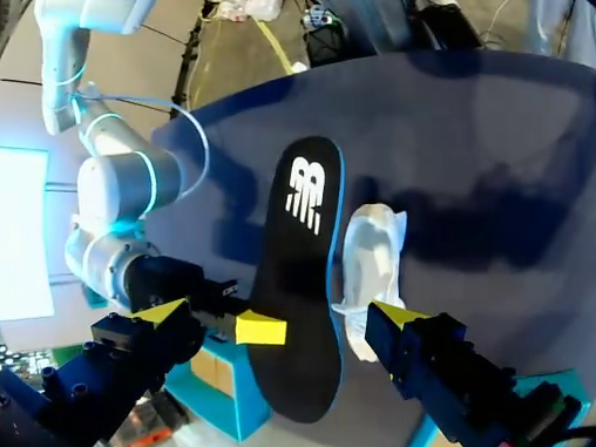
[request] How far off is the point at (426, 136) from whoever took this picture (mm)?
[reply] ~383 mm
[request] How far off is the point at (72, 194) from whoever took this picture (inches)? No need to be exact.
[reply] ~51 in
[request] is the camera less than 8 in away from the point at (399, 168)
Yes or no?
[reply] no
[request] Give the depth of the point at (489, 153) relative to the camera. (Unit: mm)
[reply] ~324 mm
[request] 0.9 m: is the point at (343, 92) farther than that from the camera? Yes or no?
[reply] no
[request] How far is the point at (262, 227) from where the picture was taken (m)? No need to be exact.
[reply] ~0.57 m
